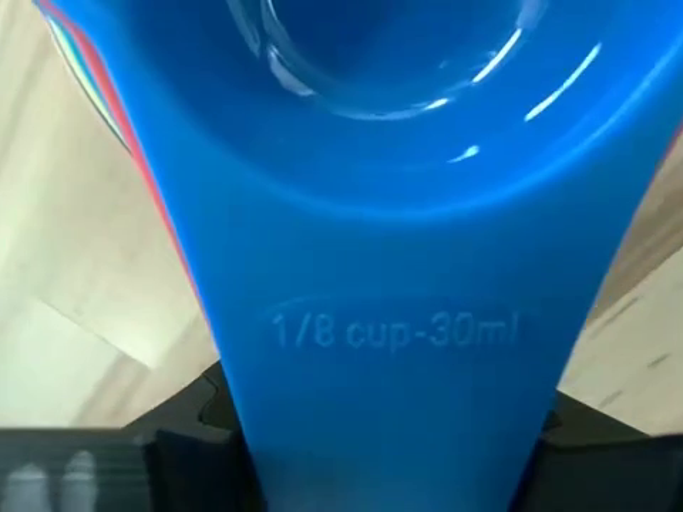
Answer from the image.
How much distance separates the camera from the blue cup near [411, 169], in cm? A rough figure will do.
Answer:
5 centimetres
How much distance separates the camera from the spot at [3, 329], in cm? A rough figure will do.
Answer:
14 centimetres
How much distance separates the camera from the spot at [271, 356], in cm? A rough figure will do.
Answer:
6 centimetres
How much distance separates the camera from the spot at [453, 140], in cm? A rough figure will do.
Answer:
6 centimetres
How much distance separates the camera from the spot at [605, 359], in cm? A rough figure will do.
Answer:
14 centimetres
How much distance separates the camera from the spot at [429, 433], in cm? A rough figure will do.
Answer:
6 centimetres
